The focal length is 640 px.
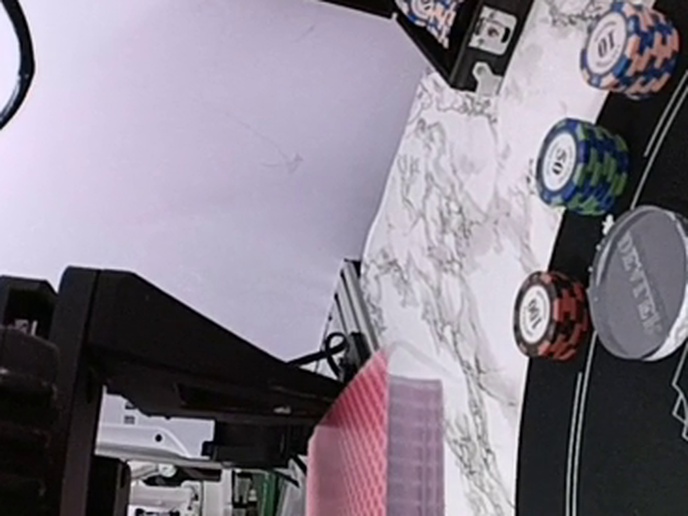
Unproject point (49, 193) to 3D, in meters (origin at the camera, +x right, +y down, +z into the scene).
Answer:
(-0.322, -0.072, 0.656)

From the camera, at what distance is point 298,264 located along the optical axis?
73.0cm

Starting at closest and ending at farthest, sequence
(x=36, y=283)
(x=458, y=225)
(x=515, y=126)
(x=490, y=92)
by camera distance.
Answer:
(x=36, y=283) < (x=515, y=126) < (x=490, y=92) < (x=458, y=225)

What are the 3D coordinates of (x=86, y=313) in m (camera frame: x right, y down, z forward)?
(-0.058, 0.012, 0.138)

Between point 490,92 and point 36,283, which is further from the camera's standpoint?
point 490,92

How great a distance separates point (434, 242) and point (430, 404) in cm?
35.4

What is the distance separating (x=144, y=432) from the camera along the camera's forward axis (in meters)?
0.446

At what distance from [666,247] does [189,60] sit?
0.506 meters

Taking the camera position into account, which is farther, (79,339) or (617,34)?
(617,34)

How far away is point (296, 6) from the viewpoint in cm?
58.3

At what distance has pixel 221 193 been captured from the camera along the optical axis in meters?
0.677

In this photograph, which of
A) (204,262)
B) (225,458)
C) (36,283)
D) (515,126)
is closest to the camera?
(36,283)

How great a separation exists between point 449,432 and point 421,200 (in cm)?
19.9

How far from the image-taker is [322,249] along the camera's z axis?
0.723 m

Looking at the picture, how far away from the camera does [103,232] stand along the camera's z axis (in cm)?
68.6

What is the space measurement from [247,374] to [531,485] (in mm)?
196

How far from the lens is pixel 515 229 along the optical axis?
0.353 metres

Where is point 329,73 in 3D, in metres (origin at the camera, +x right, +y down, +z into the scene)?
(-0.016, -0.180, 0.620)

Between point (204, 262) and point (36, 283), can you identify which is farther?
point (204, 262)

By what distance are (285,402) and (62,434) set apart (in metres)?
0.056

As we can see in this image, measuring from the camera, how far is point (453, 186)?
454mm

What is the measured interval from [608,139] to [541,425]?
0.137 m

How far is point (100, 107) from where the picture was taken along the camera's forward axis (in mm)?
616
